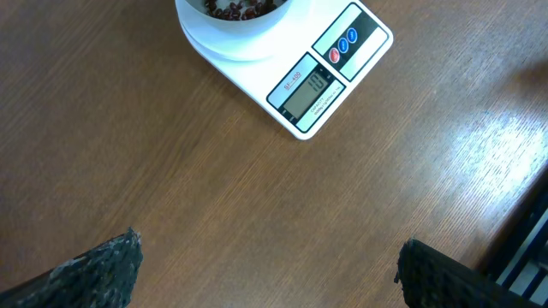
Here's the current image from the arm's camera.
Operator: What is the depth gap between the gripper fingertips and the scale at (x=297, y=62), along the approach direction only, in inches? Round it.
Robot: Approx. 9in
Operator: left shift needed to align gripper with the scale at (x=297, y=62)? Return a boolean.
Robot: False
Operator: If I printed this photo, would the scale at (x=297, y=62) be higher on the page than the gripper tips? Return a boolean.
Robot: True
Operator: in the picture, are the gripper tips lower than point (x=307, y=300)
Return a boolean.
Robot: False
